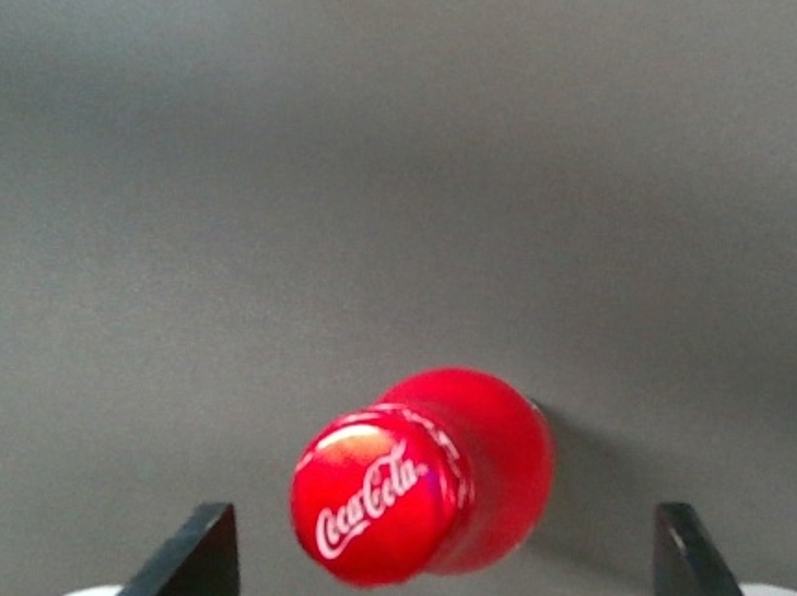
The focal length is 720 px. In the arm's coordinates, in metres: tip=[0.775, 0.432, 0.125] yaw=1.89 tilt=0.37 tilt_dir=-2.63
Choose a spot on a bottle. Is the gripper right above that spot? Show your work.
Bottle: pixel (427, 482)
Spot straight below the gripper: (438, 515)
Error right in the image ≈ 0.005 m
Error up in the image ≈ 0.010 m
Image right, in the arm's axes = (cos(yaw), sin(yaw)) = (cos(1.89), sin(1.89)) = (-0.314, 0.949)
Image up, in the arm's axes = (-sin(yaw), cos(yaw)) = (-0.949, -0.314)
Move = error right · image right + error up · image up = 0.005 · (-0.314, 0.949) + 0.010 · (-0.949, -0.314) = (-0.011, 0.002) m
Goal = tip + move = (0.775, 0.432) + (-0.011, 0.002) = (0.764, 0.434) m
Length of the move = √((-0.011)² + 0.002²) = 0.011 m
Lined up (within 0.02 m)? 0.011 < 0.02, so yes
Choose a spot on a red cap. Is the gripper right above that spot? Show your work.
Red cap: pixel (382, 482)
Spot straight below the gripper: (438, 515)
Error right in the image ≈ -0.002 m
Error up in the image ≈ 0.010 m
Image right, in the arm's axes = (cos(yaw), sin(yaw)) = (cos(1.89), sin(1.89)) = (-0.314, 0.949)
Image up, in the arm's axes = (-sin(yaw), cos(yaw)) = (-0.949, -0.314)
Move = error right · image right + error up · image up = -0.002 · (-0.314, 0.949) + 0.010 · (-0.949, -0.314) = (-0.009, -0.005) m
Goal = tip + move = (0.775, 0.432) + (-0.009, -0.005) = (0.766, 0.427) m
Length of the move = √((-0.009)² + (-0.005)²) = 0.010 m
Lined up (within 0.02 m)? 0.010 < 0.02, so yes
